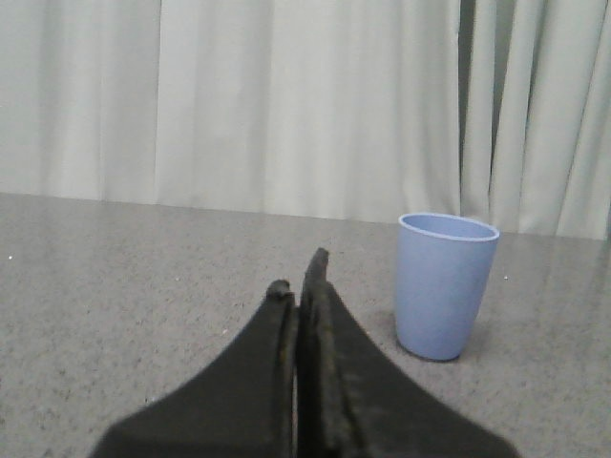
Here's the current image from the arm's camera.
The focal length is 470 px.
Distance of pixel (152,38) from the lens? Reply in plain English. It's 0.728 m away.
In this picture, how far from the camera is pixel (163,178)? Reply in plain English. 0.787 m, roughly.
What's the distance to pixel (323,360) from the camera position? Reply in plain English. Maybe 0.083 m.
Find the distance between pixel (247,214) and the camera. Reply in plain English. Approximately 0.802 m.
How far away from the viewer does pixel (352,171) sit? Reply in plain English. I'd estimate 0.794 m.
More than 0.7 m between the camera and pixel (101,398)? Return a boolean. false
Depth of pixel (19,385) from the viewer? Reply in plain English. Somewhere near 0.305 m.
